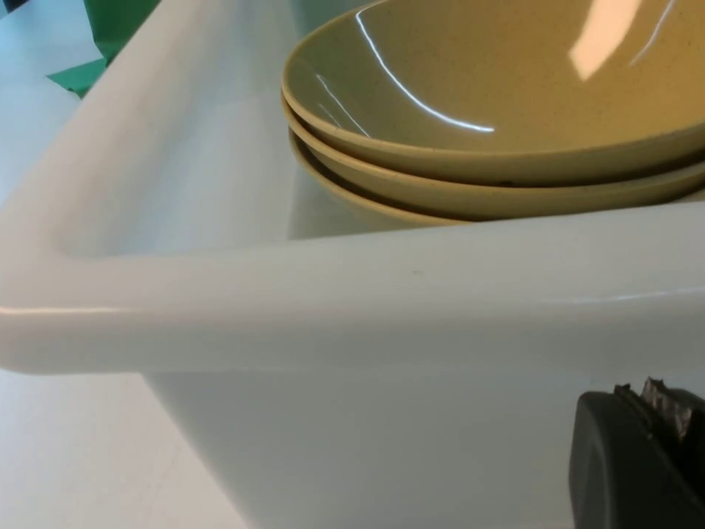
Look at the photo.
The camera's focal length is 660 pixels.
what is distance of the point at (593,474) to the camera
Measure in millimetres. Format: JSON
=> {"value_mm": 102}
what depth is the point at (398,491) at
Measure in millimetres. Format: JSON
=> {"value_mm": 212}
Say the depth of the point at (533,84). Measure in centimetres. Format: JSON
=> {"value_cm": 39.3}
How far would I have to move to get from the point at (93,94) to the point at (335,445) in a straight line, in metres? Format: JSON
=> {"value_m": 0.145}
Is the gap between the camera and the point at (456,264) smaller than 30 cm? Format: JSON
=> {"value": true}
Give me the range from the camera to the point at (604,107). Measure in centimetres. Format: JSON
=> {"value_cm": 36.6}
